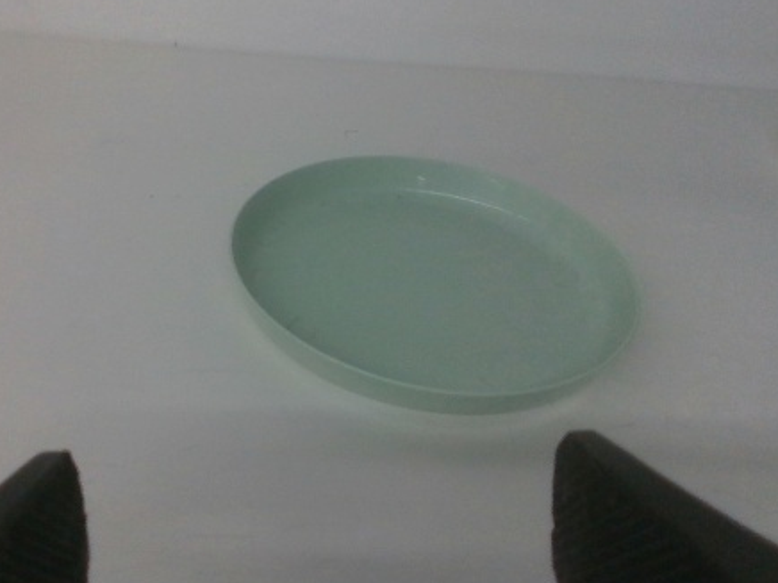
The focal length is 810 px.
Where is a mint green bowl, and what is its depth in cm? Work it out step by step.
Location: (441, 291)
Endpoints: (233, 249), (633, 322)
Size in pixels = √((633 - 233)² + (322 - 249)²) = 407 px
Real size ≈ 18.1 cm
Depth = focal length · real size / size in pixels = 810 · 18.1 / 407 = 36.0 cm
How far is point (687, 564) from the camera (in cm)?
8.2
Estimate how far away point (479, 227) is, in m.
0.423
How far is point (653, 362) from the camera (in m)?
0.350
